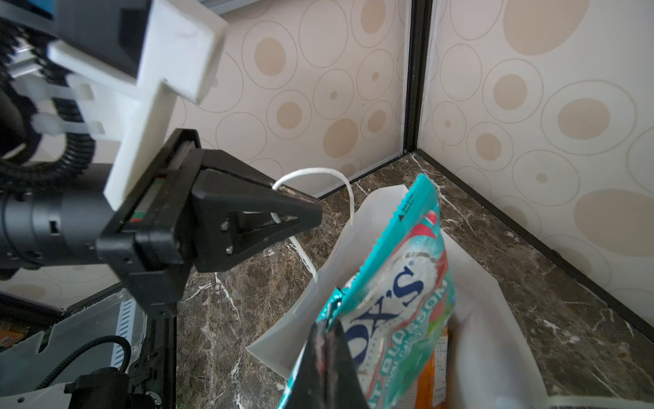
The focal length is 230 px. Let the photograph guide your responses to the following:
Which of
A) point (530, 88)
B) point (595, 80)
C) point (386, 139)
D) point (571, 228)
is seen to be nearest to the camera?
point (595, 80)

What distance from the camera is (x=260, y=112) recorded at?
18.73 inches

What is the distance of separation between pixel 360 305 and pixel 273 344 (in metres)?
0.11

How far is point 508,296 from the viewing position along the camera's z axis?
398 millimetres

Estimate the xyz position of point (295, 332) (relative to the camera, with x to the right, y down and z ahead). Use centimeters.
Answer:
(-2.5, 9.9, 18.8)

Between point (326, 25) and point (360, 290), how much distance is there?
1.589ft

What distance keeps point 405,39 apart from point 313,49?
0.23 metres

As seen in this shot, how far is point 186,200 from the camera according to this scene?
0.372 feet

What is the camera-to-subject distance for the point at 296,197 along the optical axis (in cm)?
15.3

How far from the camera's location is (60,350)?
497 mm

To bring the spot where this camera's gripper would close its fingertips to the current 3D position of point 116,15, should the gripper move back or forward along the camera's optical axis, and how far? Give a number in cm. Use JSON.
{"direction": "back", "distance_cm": 2.0}

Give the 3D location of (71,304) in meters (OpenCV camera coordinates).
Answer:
(-0.628, 0.234, 0.564)

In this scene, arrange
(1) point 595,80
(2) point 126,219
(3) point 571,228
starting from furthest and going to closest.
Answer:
(3) point 571,228
(1) point 595,80
(2) point 126,219

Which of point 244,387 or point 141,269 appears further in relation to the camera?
point 244,387

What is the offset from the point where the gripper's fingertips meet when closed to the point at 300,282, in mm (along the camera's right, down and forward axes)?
(-54, 107, 392)

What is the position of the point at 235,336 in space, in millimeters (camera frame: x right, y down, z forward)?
(-177, 243, 447)

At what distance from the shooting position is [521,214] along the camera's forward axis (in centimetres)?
48.2

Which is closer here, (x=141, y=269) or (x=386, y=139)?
(x=141, y=269)

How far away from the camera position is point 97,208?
11.6 cm

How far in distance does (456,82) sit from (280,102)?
0.38 metres

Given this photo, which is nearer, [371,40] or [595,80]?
[595,80]

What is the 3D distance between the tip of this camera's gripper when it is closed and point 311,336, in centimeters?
1.5

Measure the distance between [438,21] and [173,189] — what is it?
1.902ft

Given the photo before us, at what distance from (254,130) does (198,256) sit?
1.313 feet

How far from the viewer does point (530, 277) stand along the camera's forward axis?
1.342 feet

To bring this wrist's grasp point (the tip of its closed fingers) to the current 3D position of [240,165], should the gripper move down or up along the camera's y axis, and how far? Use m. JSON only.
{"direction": "up", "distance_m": 0.073}

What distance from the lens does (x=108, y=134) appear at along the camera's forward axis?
0.11m
